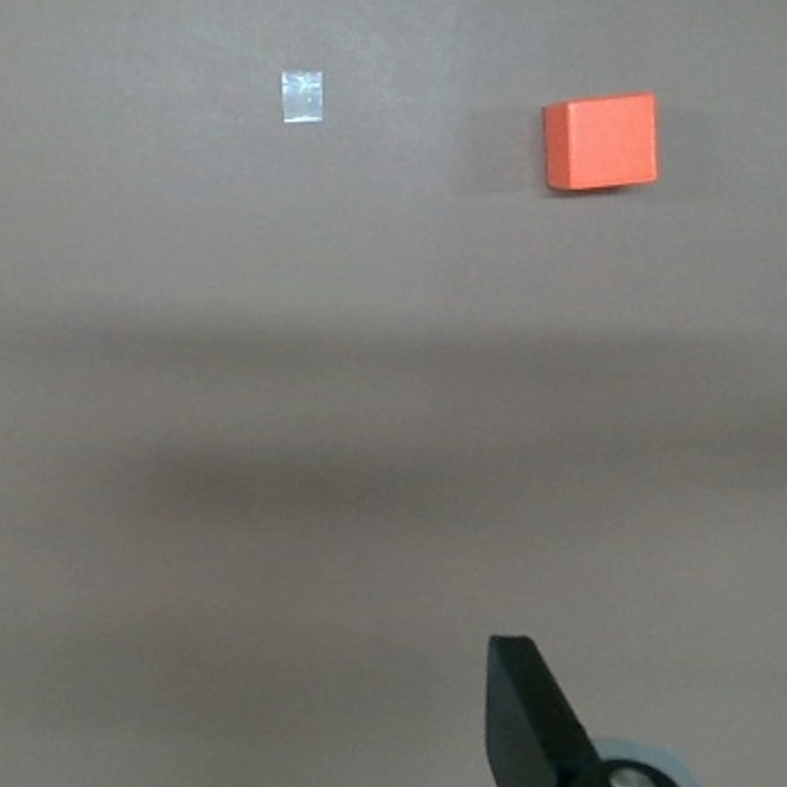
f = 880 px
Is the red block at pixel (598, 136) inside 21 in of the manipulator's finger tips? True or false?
True
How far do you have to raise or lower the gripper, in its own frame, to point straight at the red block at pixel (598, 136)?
5.4 in up
